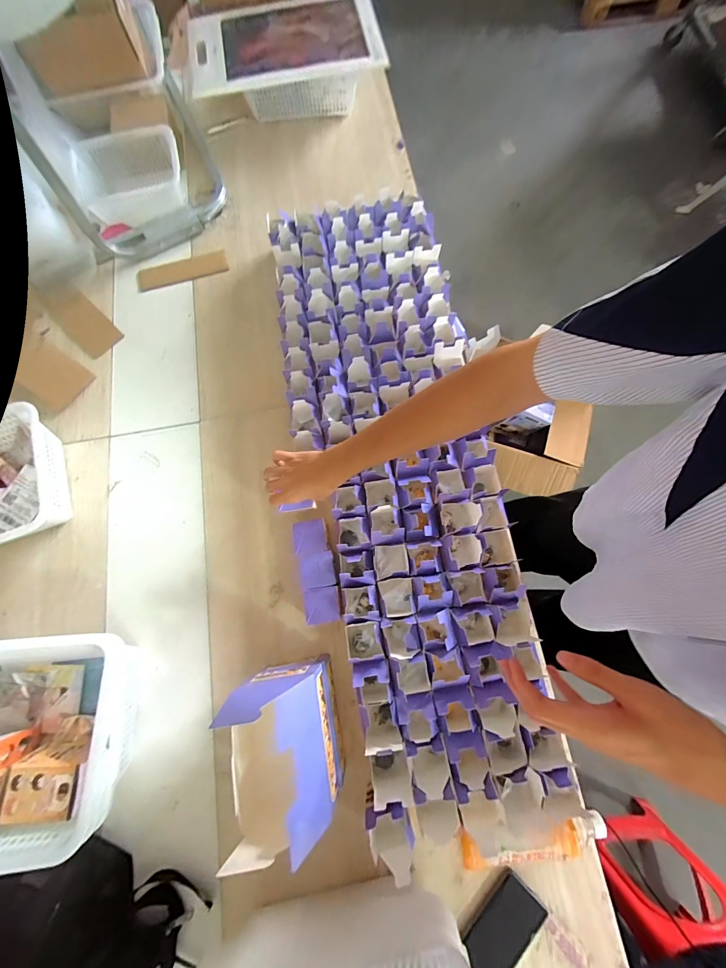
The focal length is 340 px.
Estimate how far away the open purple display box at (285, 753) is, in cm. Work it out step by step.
Opposite edges: (285, 665), (292, 872)
Physical size ~ 29.9 cm
Size in the image = sqrt((292 - 285)**2 + (872 - 665)**2) = 207 px
Depth = focal length * physical size / size in the image = 340 * 29.9 / 207 = 49.1 cm
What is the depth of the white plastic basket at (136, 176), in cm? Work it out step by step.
Opposite edges: (79, 190), (181, 166)
Physical size ~ 26.7 cm
Size in the image = sqrt((181 - 79)**2 + (190 - 166)**2) = 105 px
Depth = focal length * physical size / size in the image = 340 * 26.7 / 105 = 86.5 cm
